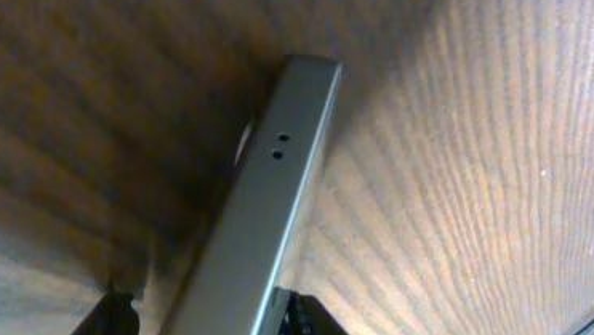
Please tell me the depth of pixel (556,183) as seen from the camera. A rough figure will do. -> Roughly 19cm
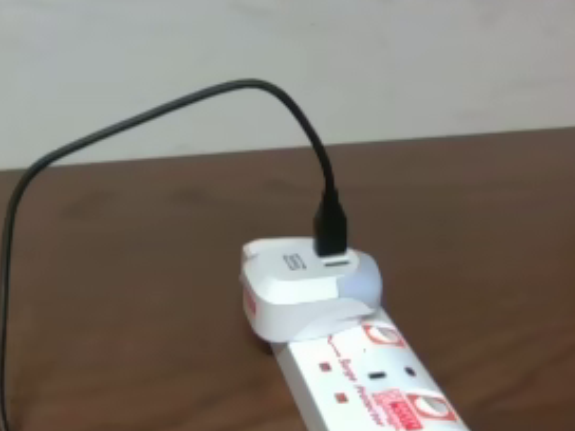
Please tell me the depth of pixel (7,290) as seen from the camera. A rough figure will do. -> Roughly 40cm
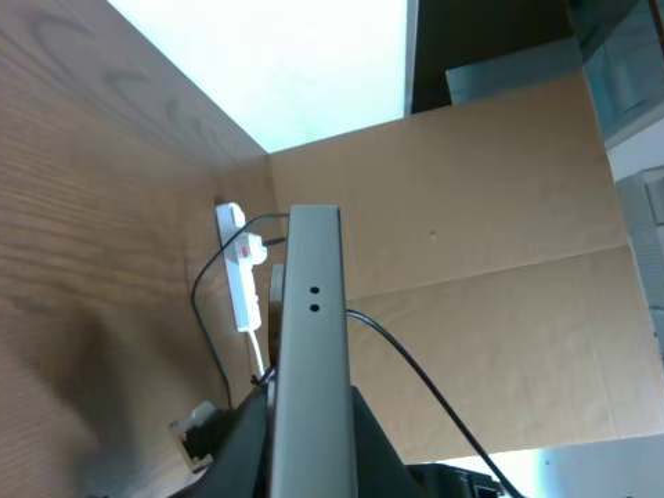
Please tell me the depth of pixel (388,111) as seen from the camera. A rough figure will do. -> Roughly 111cm
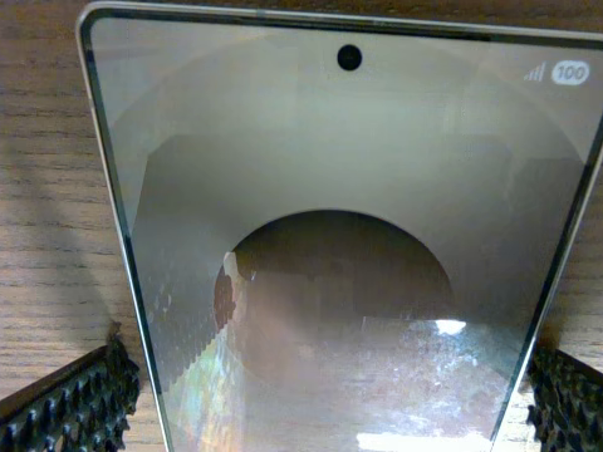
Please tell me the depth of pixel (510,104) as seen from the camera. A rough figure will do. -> Roughly 6cm
